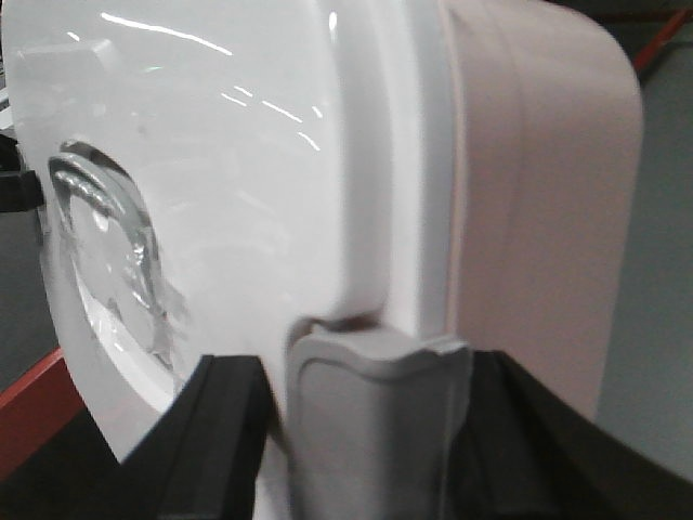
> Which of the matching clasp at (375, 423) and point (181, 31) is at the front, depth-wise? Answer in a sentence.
I'd say the matching clasp at (375, 423).
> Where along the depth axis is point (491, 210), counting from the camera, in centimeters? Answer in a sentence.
That's 10.2 centimetres.
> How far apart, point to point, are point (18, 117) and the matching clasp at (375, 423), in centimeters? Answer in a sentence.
It's about 25.6 centimetres.
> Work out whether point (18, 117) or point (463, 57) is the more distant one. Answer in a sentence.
Point (18, 117) is more distant.
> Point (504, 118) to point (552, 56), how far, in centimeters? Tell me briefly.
Roughly 2.3 centimetres.
